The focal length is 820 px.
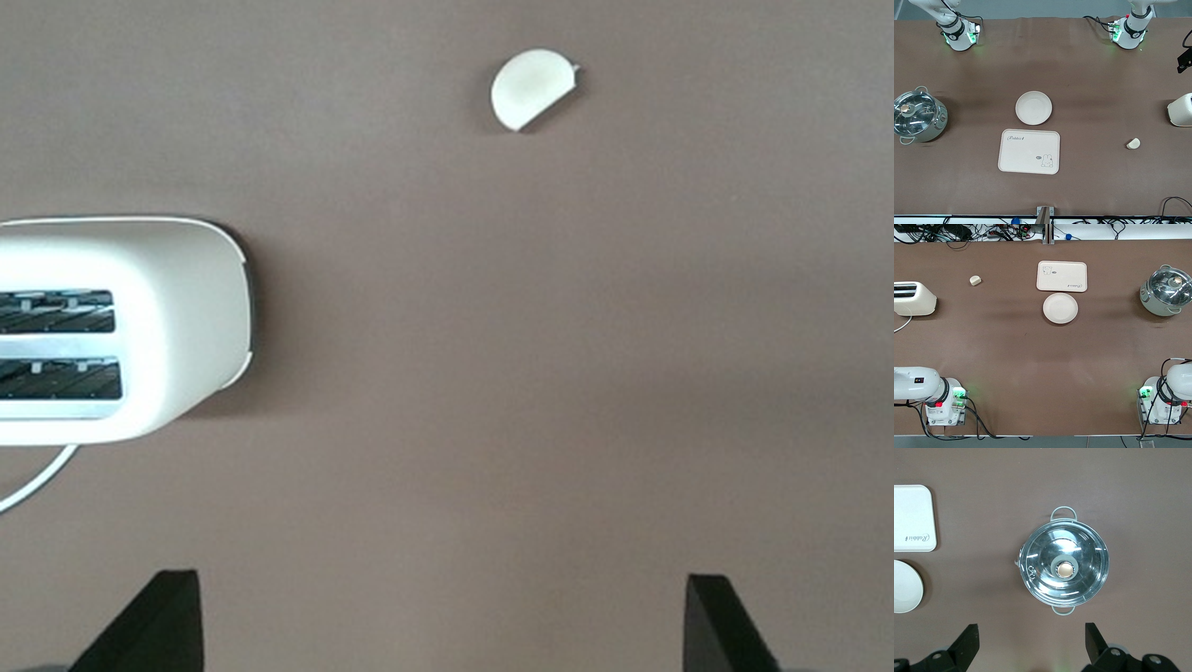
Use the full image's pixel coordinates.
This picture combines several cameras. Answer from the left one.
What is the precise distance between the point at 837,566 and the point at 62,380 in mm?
598

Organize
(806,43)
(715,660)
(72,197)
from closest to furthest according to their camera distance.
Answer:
(715,660)
(806,43)
(72,197)

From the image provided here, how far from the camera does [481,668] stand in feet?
2.287

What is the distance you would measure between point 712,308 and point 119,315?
0.417m

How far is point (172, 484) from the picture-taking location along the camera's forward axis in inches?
27.14

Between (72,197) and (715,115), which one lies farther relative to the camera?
(72,197)

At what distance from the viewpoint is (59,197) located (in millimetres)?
650

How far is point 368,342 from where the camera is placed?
0.650 metres

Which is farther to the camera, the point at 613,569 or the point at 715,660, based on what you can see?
the point at 613,569

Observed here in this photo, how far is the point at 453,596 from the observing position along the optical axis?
0.686 metres

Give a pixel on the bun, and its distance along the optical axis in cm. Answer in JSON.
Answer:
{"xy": [528, 87], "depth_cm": 57.8}

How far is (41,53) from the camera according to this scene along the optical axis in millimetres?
629

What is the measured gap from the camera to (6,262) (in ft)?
1.660

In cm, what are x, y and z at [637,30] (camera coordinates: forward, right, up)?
(58.4, 13.8, 22.3)

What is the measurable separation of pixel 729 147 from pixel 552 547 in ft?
1.130

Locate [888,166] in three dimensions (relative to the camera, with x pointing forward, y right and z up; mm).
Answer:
(586, 328, 126)

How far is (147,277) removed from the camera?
50.1 centimetres

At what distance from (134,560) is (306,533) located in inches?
5.88
